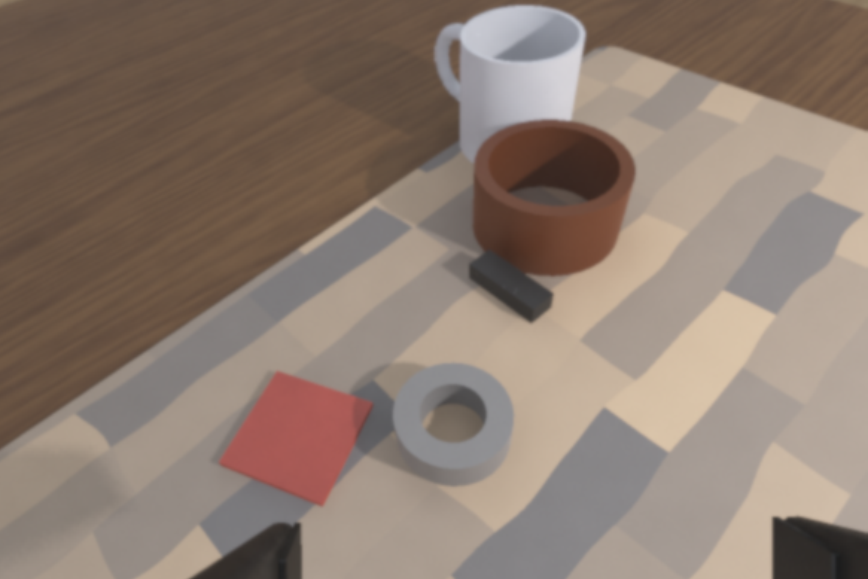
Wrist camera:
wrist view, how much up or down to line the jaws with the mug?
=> Just 18.5 cm up.
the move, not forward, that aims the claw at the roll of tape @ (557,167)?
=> Shift 7.9 cm to the right and 13.7 cm up.
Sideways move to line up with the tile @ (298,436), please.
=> Close to 7.8 cm to the left.
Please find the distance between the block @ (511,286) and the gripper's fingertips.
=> roughly 23.0 cm
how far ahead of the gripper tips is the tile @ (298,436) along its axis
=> Estimated 17.5 cm.
